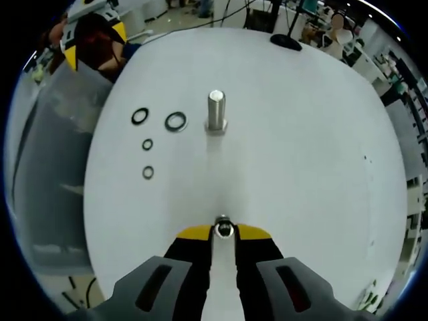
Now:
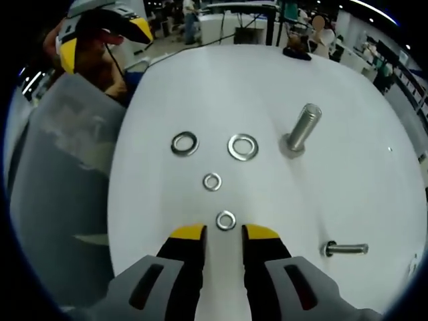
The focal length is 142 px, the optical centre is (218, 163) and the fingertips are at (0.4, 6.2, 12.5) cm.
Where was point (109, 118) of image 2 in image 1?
[100, 92]
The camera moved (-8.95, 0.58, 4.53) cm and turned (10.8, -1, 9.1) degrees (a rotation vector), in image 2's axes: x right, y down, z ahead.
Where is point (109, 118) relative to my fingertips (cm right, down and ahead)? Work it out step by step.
Same point in image 1: (100, 92)
Lens distortion: too large to triangulate
Depth ≈ 19.3 cm
Right of the camera ≈ -20.1 cm
Down from the camera ≈ -8.4 cm
From the fingertips = (right, down, depth) - fingertips = (-20.1, -8.4, 19.3) - (0.4, 6.2, 12.5) = (-20.5, -14.6, 6.8) cm
Between the fingers? no
